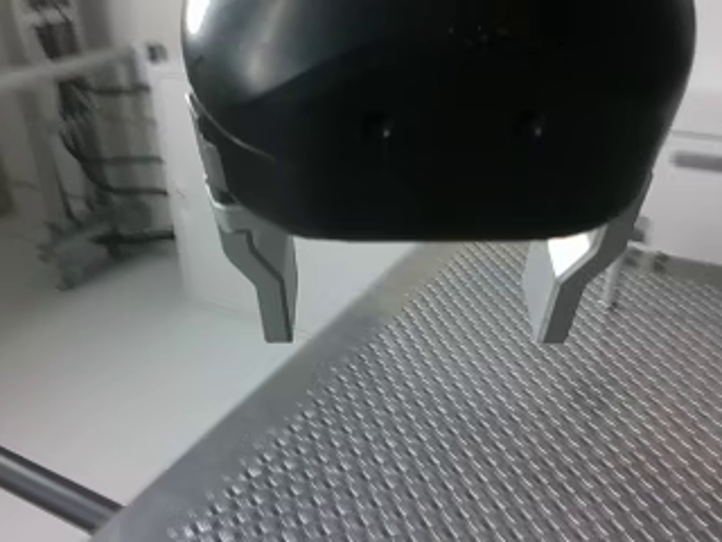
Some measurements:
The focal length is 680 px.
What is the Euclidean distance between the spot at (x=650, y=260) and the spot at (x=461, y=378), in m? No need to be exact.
About 0.35 m.
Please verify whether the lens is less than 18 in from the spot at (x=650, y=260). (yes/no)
No.
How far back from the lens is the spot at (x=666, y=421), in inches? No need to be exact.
About 23 in.
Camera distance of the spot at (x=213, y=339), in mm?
About 1926 mm.
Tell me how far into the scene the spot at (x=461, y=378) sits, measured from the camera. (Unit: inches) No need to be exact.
About 25 in.
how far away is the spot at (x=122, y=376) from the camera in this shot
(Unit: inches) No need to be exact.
About 70 in.
